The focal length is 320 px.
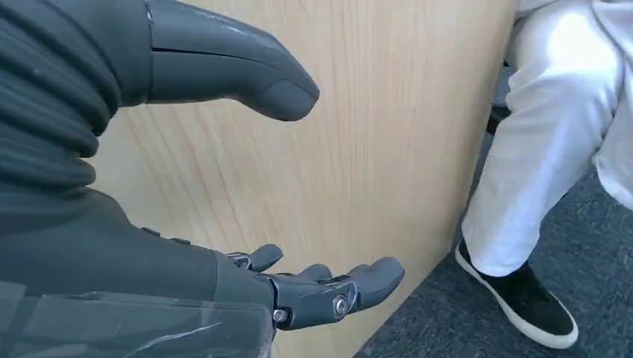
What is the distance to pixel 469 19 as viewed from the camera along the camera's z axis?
37.7 cm

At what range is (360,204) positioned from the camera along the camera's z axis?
0.40 m

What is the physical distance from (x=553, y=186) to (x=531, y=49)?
184 mm

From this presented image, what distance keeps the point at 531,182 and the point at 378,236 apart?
0.728ft

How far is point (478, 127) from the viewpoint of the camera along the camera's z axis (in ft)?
1.80

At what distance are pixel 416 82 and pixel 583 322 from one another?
2.073 ft

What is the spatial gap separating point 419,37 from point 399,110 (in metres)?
0.08

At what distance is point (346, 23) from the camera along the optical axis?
260 millimetres

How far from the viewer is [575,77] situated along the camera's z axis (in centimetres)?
34.3

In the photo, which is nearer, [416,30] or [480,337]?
[416,30]

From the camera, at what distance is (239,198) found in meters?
0.26

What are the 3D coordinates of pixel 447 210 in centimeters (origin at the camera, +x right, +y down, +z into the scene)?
(25.9, 5.8, 63.8)

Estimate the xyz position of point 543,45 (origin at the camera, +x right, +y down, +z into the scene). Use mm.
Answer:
(262, -158, 371)

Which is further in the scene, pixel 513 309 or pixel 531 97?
pixel 513 309

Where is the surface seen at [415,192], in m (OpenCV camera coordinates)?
(0.152, 0.018, 0.497)

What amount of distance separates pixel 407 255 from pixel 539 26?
402 millimetres

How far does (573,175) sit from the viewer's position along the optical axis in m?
0.42

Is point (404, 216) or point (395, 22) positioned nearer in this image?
point (395, 22)

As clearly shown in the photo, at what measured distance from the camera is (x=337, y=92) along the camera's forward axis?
28.7 centimetres

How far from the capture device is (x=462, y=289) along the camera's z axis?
0.71 meters

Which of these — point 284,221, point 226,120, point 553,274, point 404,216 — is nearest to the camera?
point 226,120

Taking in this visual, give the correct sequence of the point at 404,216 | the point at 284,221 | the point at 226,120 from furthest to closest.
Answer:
the point at 404,216 → the point at 284,221 → the point at 226,120

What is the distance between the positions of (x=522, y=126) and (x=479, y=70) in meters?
0.10
